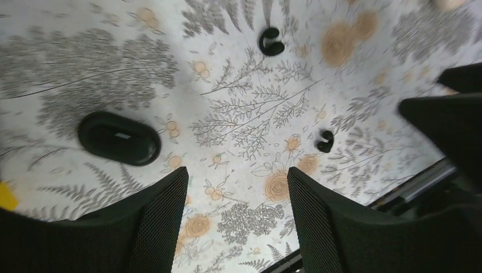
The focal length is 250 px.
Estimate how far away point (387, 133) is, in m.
0.331
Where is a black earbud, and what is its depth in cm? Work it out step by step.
Location: (271, 48)
Edge pixels: (266, 30), (275, 55)
Span in pixels = √((275 - 266)² + (55 - 30)²) = 27 px
Real span ≈ 2.5 cm
Depth = focal length × real span / span in pixels = 250 × 2.5 / 27 = 23.1 cm
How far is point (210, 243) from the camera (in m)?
0.285
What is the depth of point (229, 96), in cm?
24.3
